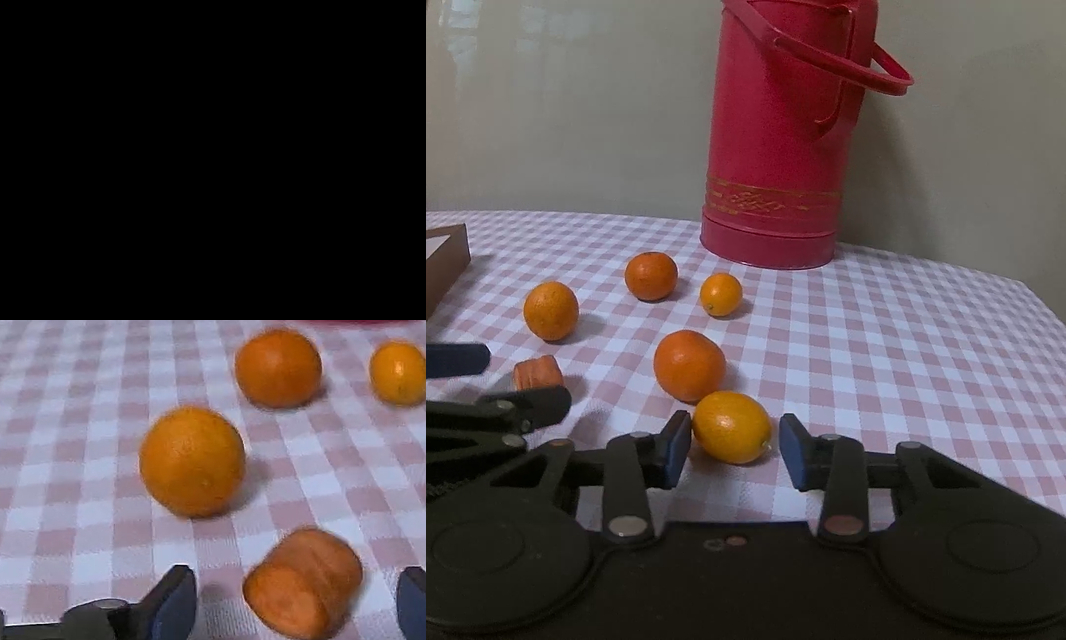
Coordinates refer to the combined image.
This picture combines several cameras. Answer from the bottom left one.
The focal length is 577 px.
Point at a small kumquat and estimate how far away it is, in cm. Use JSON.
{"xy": [399, 371], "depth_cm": 27.3}
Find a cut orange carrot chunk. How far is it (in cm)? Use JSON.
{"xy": [304, 584], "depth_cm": 15.6}
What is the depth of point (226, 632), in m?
0.168
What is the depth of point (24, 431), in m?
0.260
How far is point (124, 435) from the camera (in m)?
0.258
